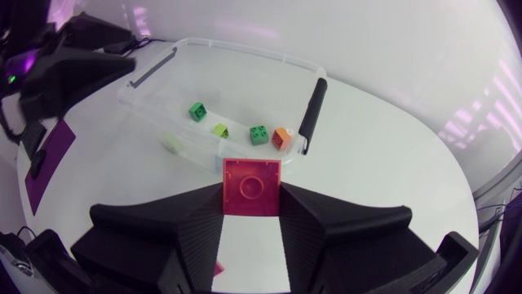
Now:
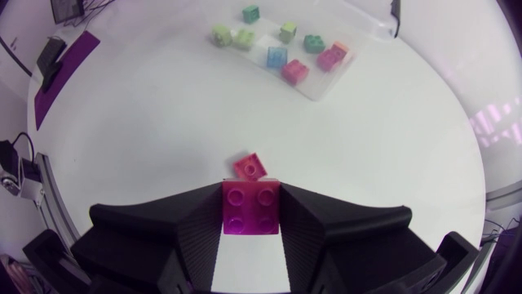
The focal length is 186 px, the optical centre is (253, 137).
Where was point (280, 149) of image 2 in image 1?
[234, 244]
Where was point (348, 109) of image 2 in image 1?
hidden
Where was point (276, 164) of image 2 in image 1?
[232, 256]
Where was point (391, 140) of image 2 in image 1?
hidden
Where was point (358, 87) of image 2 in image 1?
[303, 167]
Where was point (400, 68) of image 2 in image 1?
[349, 124]
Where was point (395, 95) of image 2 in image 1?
[344, 159]
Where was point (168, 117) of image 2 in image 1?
hidden
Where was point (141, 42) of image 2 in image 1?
[110, 146]
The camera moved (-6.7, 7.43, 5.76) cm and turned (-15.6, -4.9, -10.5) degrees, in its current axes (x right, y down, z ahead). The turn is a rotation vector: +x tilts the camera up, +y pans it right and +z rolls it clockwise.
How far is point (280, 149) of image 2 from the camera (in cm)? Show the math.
In image 1: (234, 244)
Lens distortion: too large to triangulate
Estimated depth ≈ 25.0 cm
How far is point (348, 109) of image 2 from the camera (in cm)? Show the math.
In image 1: hidden, so can't triangulate
Estimated depth ≈ 27.5 cm
